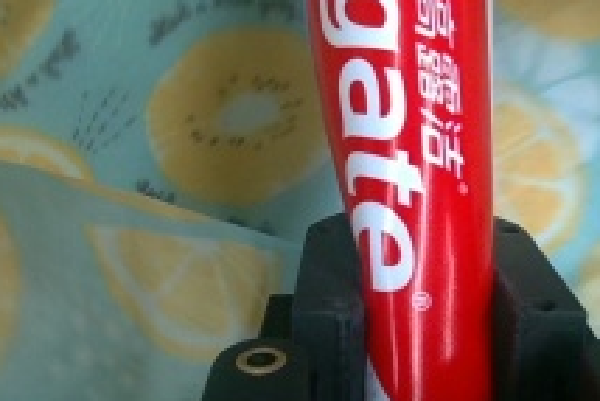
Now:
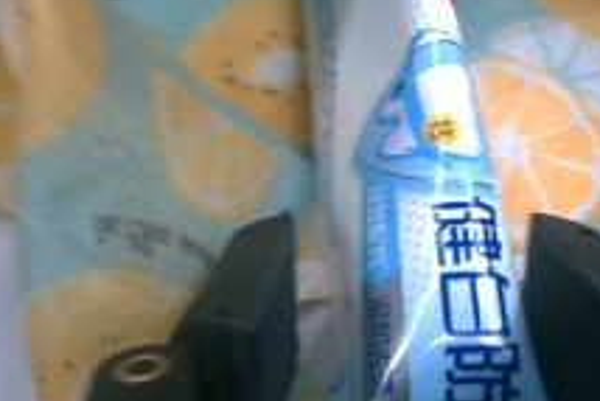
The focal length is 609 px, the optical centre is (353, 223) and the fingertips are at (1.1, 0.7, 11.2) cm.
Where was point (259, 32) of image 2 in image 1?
[221, 77]
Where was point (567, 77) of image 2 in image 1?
[531, 87]
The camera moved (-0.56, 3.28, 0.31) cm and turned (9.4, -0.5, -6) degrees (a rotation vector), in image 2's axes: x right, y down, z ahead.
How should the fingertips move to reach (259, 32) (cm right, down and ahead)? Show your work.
Same point in image 1: (221, 77)
Lens distortion: small
With the camera's turn undone = (221, 77) rotated by (-9.4, 0.5, 6) degrees = (240, 167)
Parallax in y = 167 − 32 = 135 px
Pixels from centre = 167 − 223 = -56 px
Depth = (focal length × move down − pixels from centre × move ahead) / parallax = (609 × 3.28 − (-56) × 0.31) / 135 = (1997.52 − (-17.36)) / 135 = 2014.88 / 135 = 14.9 cm
Right of the camera = (x − centre x) × depth / focal length = (259 − 353) × 14.9 / 609 = -2.3 cm
Down from the camera = (y − centre y) × depth / focal length = (32 − 223) × 14.9 / 609 = -4.7 cm
From the fingertips = (right, down, depth) − fingertips = (-2.3, -4.7, 14.9) − (1.1, 0.7, 11.2) = (-3.4, -5.4, 3.7) cm
If I closed now, would that point be between the fingertips? no
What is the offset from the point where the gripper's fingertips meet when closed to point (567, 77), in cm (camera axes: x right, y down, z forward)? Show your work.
Same point in image 1: (531, 87)
Lens distortion: small
With the camera's turn undone = (531, 87) rotated by (-9.4, 0.5, 6) degrees = (541, 208)
Parallax in y = 208 − 77 = 131 px
Pixels from centre = 208 − 223 = -15 px
Depth = (focal length × move down − pixels from centre × move ahead) / parallax = (609 × 3.28 − (-15) × 0.31) / 131 = (1997.52 − (-4.65)) / 131 = 2002.17 / 131 = 15.3 cm
Right of the camera = (x − centre x) × depth / focal length = (567 − 353) × 15.3 / 609 = 5.4 cm
Down from the camera = (y − centre y) × depth / focal length = (77 − 223) × 15.3 / 609 = -3.7 cm
From the fingertips = (right, down, depth) − fingertips = (5.4, -3.7, 15.3) − (1.1, 0.7, 11.2) = (4.3, -4.4, 4.1) cm
If I closed now, would that point be between the fingertips? no
